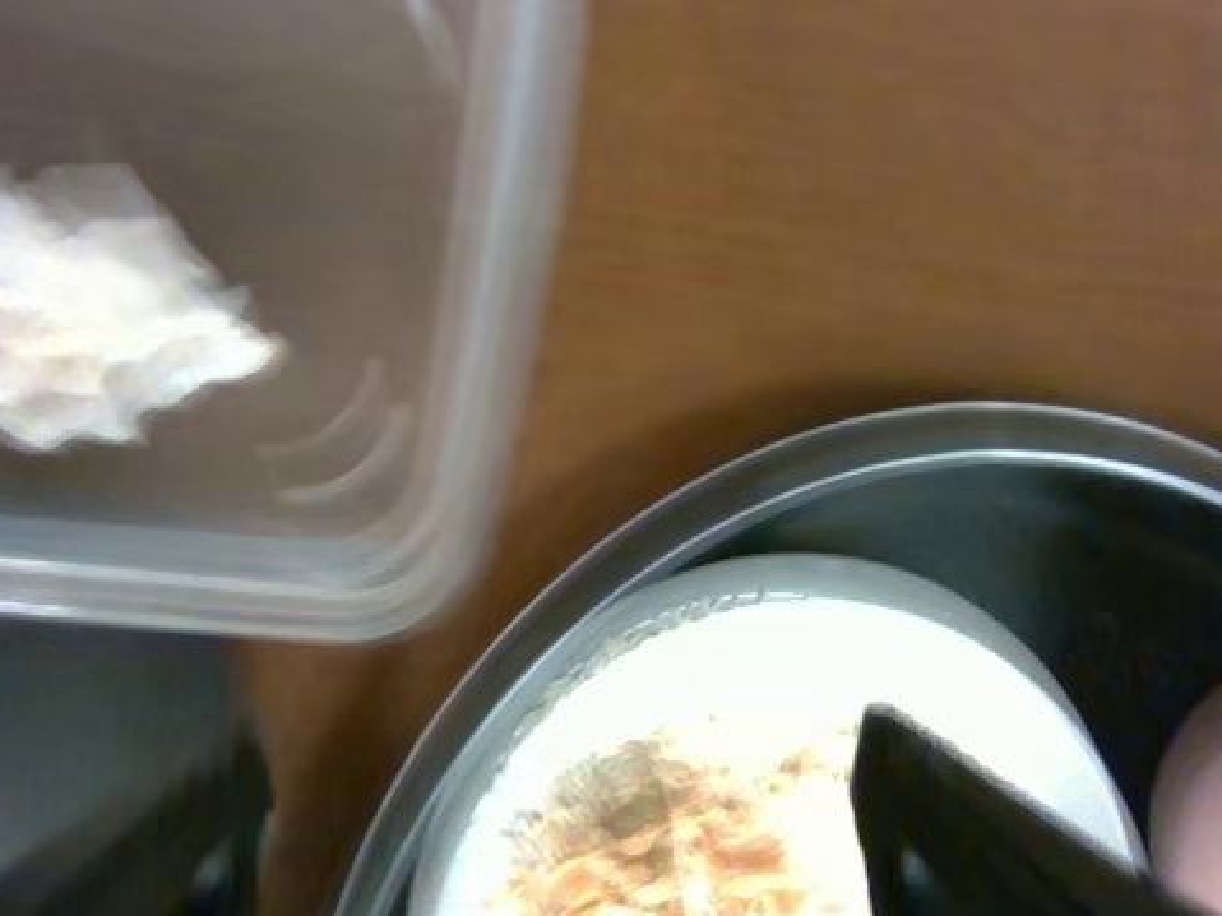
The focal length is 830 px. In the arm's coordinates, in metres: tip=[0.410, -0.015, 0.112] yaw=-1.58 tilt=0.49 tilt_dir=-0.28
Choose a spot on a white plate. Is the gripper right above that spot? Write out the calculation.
White plate: pixel (822, 651)
Spot straight below the gripper: (498, 596)
Offset right in the picture: about 0.082 m
Offset up in the picture: about -0.012 m
Picture right, in the arm's axes = (cos(yaw), sin(yaw)) = (cos(-1.58), sin(-1.58)) = (-0.009, -1.000)
Picture up, in the arm's axes = (-sin(yaw), cos(yaw)) = (1.000, -0.009)
Move = offset right * picture right + offset up * picture up = 0.082 * (-0.009, -1.000) + (-0.012) * (1.000, -0.009) = (-0.013, -0.082) m
Target = tip + move = (0.410, -0.015) + (-0.013, -0.082) = (0.397, -0.097) m
Distance to move = sqrt((-0.013)^2 + (-0.082)^2) = 0.083 m
Lined up (within 0.02 m)? 0.083 >= 0.02, so no
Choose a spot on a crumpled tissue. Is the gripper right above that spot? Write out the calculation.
Crumpled tissue: pixel (70, 297)
Spot straight below the gripper: (498, 596)
Offset right in the picture: about -0.106 m
Offset up in the picture: about 0.073 m
Picture right, in the arm's axes = (cos(yaw), sin(yaw)) = (cos(-1.58), sin(-1.58)) = (-0.009, -1.000)
Picture up, in the arm's axes = (-sin(yaw), cos(yaw)) = (1.000, -0.009)
Move = offset right * picture right + offset up * picture up = -0.106 * (-0.009, -1.000) + 0.073 * (1.000, -0.009) = (0.074, 0.105) m
Target = tip + move = (0.410, -0.015) + (0.074, 0.105) = (0.484, 0.090) m
Distance to move = sqrt(0.074^2 + 0.105^2) = 0.128 m
Lined up (within 0.02 m)? 0.128 >= 0.02, so no
